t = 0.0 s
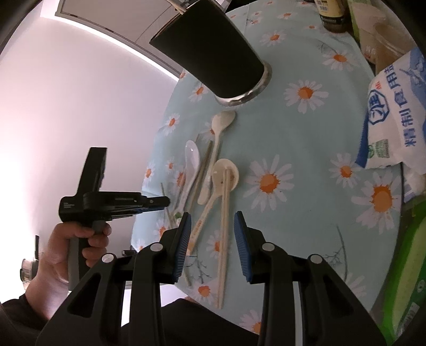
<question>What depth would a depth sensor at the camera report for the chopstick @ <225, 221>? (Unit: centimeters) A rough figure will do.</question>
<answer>Maybe 20 cm.</answer>
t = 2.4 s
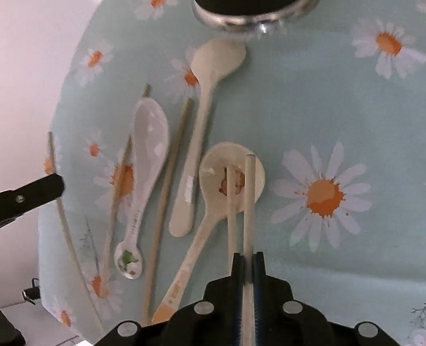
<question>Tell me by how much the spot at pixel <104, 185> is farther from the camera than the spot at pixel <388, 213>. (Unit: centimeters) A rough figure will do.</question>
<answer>The spot at pixel <104, 185> is farther by 8 cm.</answer>
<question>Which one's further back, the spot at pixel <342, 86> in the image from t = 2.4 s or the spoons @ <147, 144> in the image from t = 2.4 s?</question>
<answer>Farther: the spoons @ <147, 144> in the image from t = 2.4 s</answer>
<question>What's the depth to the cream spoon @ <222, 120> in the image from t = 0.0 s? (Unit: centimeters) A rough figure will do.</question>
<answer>24 cm or so.</answer>
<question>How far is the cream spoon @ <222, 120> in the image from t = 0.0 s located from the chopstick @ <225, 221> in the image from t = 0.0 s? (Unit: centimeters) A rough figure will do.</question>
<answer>The distance is about 15 cm.</answer>
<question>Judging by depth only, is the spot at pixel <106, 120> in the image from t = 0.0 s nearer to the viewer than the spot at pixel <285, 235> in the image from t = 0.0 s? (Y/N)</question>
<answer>N.</answer>
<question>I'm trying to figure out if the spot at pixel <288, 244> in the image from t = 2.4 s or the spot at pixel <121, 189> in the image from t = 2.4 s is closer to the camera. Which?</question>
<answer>Pretty sure it's the spot at pixel <288, 244> in the image from t = 2.4 s.</answer>
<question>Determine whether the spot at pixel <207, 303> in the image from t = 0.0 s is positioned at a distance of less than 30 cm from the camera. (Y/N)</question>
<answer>Y.</answer>
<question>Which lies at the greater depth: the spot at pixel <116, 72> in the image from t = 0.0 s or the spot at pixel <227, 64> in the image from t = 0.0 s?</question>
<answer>The spot at pixel <116, 72> in the image from t = 0.0 s.</answer>
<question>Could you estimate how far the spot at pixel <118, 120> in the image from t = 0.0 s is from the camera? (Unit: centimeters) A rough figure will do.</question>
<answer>Close to 124 cm.</answer>
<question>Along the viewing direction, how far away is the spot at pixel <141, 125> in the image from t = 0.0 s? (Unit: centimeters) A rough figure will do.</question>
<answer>Depth: 142 cm.</answer>
